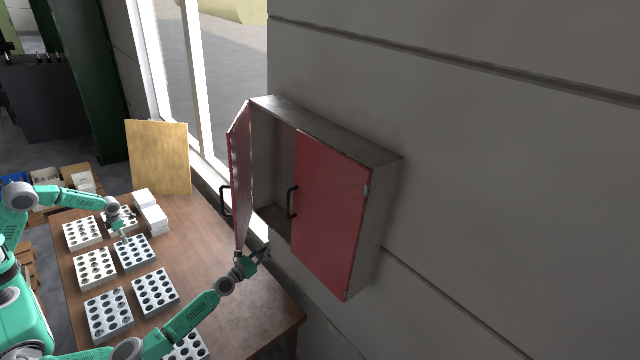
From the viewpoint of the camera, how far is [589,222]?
0.615 meters

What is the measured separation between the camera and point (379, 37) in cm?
85.3

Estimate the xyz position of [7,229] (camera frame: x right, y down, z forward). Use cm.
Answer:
(-125.8, 19.9, 123.5)

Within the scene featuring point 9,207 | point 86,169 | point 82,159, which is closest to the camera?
point 9,207

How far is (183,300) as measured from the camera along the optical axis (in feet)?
5.172

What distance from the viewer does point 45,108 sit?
421.4 cm

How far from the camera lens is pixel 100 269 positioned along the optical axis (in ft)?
5.393

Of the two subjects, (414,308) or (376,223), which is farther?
(414,308)

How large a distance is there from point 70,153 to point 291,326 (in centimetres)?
435.4

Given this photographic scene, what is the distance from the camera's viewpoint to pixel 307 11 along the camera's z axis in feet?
3.383

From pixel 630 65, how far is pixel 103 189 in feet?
13.449

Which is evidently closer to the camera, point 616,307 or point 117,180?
point 616,307

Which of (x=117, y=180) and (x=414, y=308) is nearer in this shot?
(x=414, y=308)

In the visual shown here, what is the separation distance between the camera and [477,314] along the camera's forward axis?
87.9 cm

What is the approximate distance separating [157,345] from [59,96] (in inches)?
190.27

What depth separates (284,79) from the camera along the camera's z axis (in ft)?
4.069

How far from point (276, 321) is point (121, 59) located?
3.385 m

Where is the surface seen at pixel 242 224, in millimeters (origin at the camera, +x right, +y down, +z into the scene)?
(-319, 183, 1262)

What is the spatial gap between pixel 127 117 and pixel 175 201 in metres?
2.485

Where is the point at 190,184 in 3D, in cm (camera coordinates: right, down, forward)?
(-96.9, 3.4, 229.4)

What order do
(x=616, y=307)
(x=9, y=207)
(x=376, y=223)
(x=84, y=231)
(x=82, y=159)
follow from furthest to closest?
(x=82, y=159) > (x=84, y=231) > (x=9, y=207) > (x=376, y=223) > (x=616, y=307)

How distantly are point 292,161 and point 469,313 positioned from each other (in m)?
0.863

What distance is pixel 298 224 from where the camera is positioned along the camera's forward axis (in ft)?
3.913
